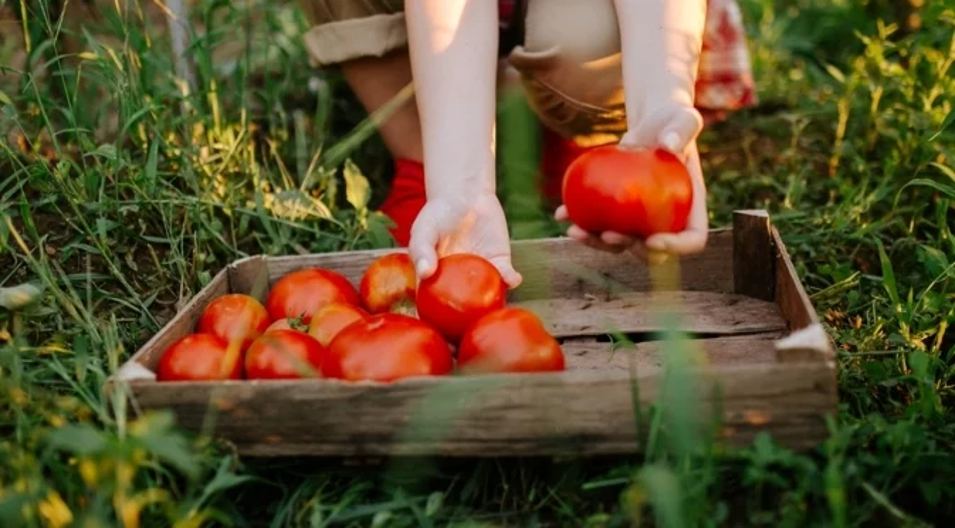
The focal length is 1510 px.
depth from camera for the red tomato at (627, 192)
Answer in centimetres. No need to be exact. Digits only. 111
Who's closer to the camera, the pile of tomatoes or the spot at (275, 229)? pile of tomatoes
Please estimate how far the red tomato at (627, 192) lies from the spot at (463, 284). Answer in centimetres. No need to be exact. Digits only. 15
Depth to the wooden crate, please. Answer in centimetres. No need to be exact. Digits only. 103
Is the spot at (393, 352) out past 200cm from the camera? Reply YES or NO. NO
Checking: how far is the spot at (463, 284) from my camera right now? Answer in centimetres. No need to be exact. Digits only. 117
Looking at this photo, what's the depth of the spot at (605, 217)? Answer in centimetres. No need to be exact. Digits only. 112
